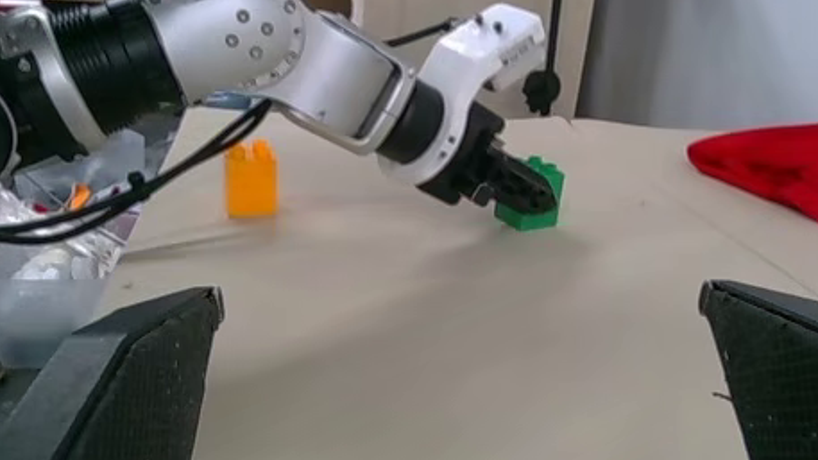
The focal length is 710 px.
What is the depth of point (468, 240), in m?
0.449
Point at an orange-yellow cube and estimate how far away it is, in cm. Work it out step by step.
Pixel: (251, 176)
Endpoints: (224, 178), (278, 178)
Apparent span = 278 - 224 = 54 px
Physical span ≈ 3.3 cm
Distance from the camera = focal length × physical span / apparent span = 710 × 3.3 / 54 = 43.4 cm
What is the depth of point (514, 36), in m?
0.401
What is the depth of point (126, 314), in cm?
8.2
